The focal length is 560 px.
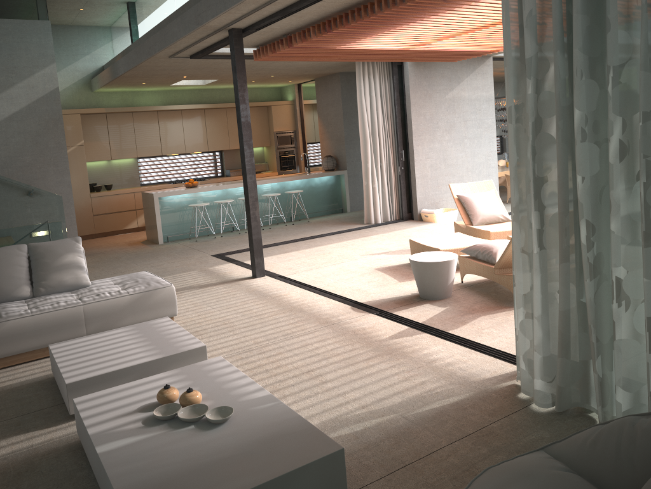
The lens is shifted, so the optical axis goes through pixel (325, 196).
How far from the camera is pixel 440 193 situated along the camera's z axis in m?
10.5

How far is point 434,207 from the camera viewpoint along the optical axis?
34.2 feet

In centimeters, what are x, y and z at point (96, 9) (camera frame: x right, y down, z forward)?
(-423, -345, 1037)

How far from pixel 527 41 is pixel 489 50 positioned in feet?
20.6

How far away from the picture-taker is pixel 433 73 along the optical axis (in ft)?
33.7

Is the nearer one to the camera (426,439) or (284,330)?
(426,439)

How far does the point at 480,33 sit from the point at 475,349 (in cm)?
457

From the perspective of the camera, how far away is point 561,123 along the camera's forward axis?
2868 mm

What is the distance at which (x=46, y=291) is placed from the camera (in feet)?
16.8

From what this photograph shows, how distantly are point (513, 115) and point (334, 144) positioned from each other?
30.2 ft

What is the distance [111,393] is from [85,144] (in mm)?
9063

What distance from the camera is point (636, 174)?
8.79 feet

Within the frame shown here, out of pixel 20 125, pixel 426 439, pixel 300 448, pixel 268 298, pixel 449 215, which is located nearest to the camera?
pixel 300 448

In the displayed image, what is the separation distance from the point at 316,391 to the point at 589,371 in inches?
63.6

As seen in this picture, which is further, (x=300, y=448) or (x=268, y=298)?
(x=268, y=298)

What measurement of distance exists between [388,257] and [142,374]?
4.27 metres

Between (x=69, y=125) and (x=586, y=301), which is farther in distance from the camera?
(x=69, y=125)

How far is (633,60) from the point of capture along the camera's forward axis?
263 centimetres

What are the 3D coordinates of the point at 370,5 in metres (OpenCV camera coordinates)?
(0.45, -1.90, 5.58)

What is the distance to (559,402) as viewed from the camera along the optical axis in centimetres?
306

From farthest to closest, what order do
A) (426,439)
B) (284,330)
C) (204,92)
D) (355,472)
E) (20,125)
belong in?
(204,92) → (20,125) → (284,330) → (426,439) → (355,472)

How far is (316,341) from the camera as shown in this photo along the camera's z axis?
4.49m

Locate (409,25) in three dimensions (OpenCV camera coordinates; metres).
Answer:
(0.94, -1.92, 6.29)
